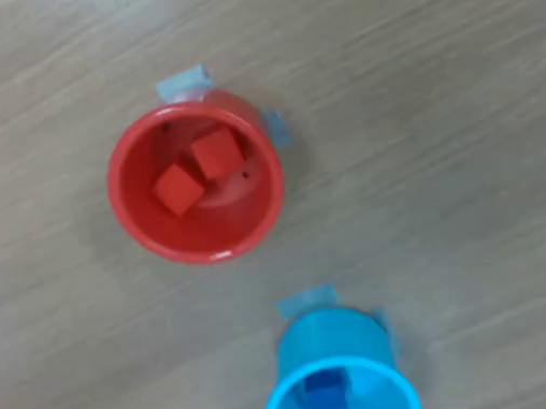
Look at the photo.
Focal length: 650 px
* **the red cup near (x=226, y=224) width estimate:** 9.5 centimeters
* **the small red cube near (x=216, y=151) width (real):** 2.6 centimeters
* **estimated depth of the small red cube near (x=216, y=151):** 38.7 centimeters
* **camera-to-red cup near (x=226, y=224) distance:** 41.0 centimeters
